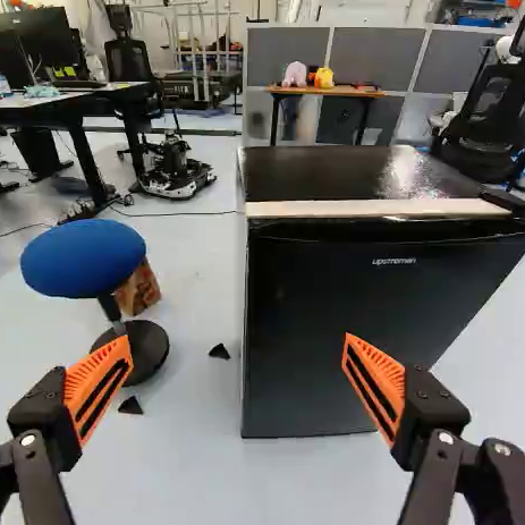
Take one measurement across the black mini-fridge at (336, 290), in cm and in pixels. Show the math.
Physical size ≈ 45.3 cm
Opposite edges: (245, 292), (495, 289)
Apparent size = √((495 − 245)² + (292 − 289)²) = 250 px
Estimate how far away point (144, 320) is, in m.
1.18
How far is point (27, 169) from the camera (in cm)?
290.4
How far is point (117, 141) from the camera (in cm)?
370.1
